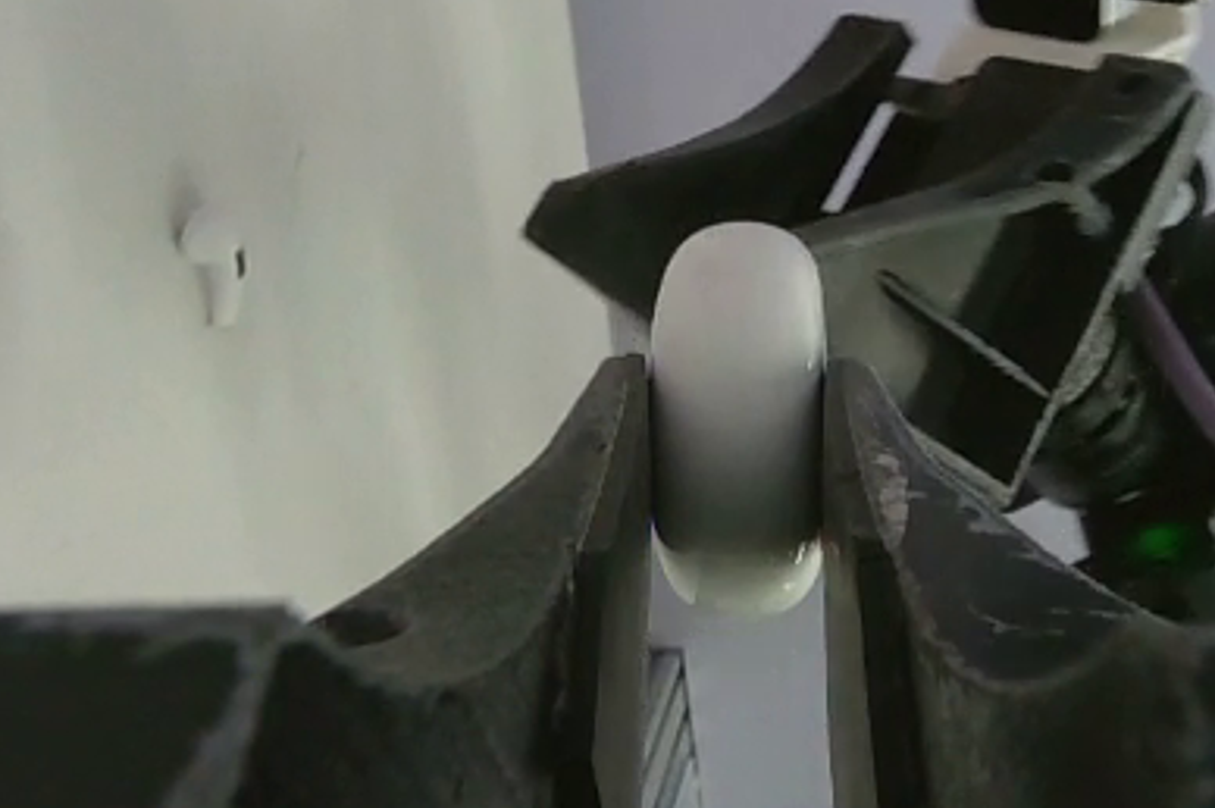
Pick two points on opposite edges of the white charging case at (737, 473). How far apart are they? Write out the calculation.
Real size: about 4.5 cm
Edge pixels: (737, 223), (737, 609)
Size in pixels = 609 - 223 = 386 px
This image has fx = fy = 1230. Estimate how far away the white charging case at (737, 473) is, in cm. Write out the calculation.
Distance = focal length * real size / size in pixels = 1230 * 4.5 / 386 = 14.3 cm
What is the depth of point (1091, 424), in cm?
31.0
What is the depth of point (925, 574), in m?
0.085
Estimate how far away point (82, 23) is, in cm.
27.4
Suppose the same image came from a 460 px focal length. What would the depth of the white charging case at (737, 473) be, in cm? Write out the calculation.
Distance = focal length * real size / size in pixels = 460 * 4.5 / 386 = 5.4 cm
